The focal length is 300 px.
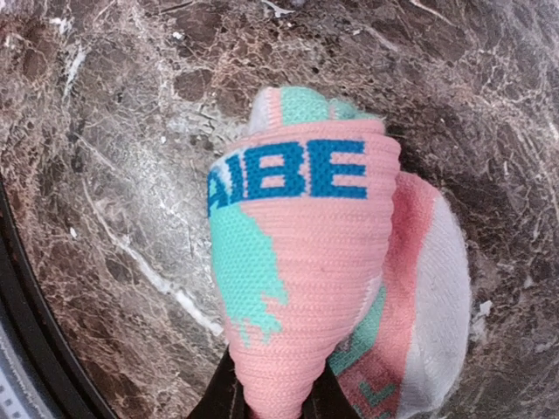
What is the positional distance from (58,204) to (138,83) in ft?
0.24

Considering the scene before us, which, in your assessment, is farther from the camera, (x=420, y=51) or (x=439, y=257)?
(x=420, y=51)

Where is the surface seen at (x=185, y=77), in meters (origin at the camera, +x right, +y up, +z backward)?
(-0.037, 0.057, -0.117)

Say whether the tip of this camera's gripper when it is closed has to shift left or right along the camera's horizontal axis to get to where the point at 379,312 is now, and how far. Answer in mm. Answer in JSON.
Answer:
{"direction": "right", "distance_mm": 31}

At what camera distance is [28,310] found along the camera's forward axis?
0.411ft

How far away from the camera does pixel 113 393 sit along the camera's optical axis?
0.12 meters

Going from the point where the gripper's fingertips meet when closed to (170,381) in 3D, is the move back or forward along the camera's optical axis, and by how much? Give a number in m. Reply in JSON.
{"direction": "forward", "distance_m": 0.019}

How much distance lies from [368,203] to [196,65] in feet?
0.32

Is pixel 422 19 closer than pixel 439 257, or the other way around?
pixel 439 257

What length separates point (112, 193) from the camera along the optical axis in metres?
0.12

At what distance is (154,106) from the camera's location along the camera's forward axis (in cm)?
11.8

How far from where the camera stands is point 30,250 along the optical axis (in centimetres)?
12.6

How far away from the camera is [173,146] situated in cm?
11.6

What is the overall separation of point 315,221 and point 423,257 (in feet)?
0.14

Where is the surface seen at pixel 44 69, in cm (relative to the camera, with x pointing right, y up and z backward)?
(-13.8, 8.5, -13.1)

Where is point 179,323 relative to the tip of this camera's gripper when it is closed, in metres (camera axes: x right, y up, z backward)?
(-0.038, 0.005, -0.019)

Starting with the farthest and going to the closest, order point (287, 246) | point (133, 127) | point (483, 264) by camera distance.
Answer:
point (133, 127)
point (483, 264)
point (287, 246)

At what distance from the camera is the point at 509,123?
0.318 feet

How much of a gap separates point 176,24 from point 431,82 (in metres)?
0.12

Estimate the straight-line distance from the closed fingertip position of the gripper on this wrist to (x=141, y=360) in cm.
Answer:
6.5

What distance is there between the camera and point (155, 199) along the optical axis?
4.56 inches

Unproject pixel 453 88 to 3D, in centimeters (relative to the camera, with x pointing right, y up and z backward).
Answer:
(7.5, 5.0, -10.1)

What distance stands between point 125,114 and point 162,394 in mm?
129

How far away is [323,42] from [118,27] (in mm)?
107

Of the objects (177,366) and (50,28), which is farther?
(50,28)

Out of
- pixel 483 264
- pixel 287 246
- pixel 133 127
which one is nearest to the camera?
pixel 287 246

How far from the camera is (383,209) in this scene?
6.1cm
